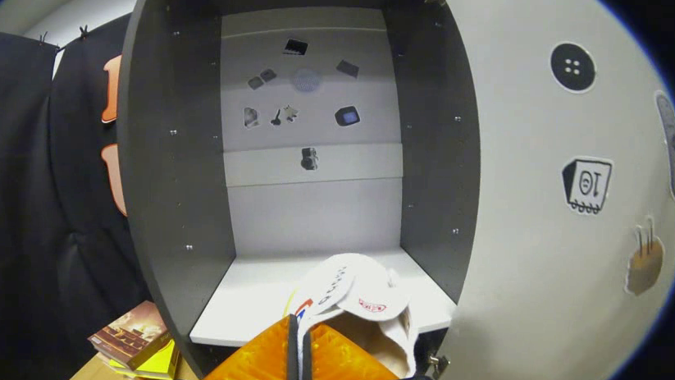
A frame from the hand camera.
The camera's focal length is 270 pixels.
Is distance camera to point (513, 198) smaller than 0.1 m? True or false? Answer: false
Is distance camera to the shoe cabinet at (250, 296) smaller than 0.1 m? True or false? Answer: false
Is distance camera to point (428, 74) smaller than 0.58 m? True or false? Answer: true
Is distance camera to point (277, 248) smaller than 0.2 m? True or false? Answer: false
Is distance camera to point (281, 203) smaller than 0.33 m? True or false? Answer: false
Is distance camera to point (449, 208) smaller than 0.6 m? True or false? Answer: true
